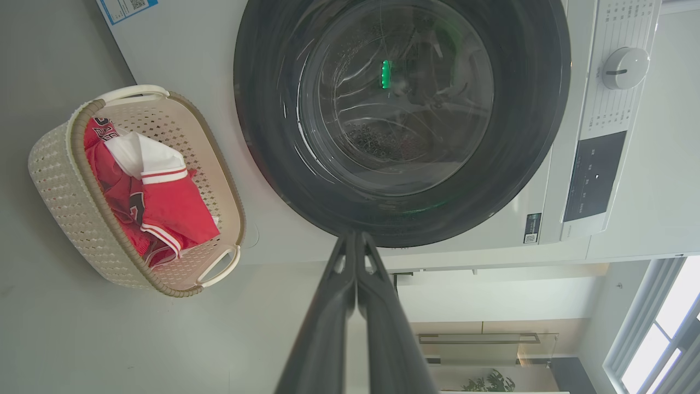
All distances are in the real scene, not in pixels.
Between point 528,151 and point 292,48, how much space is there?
0.38 meters

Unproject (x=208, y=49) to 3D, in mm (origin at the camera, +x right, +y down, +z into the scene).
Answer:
(-231, -260, 417)

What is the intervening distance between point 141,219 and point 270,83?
27.5 centimetres

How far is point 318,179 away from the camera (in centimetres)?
48.0

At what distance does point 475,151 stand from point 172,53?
51.8 cm

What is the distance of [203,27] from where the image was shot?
401 mm

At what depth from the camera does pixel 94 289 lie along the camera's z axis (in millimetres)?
412

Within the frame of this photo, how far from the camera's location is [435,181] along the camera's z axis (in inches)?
18.63

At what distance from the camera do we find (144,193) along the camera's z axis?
1.182 feet

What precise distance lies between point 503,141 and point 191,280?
1.737ft

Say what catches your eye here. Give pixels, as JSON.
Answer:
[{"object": "door", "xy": [402, 109]}, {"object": "control dial", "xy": [623, 68]}]

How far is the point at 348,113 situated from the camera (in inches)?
19.10

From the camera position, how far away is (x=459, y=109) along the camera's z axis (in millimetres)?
432

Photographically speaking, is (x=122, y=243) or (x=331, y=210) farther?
(x=331, y=210)

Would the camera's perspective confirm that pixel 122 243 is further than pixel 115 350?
No

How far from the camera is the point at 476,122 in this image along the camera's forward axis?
42.5cm

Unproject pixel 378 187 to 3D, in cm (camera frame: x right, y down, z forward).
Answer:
(5.0, -4.3, 50.3)
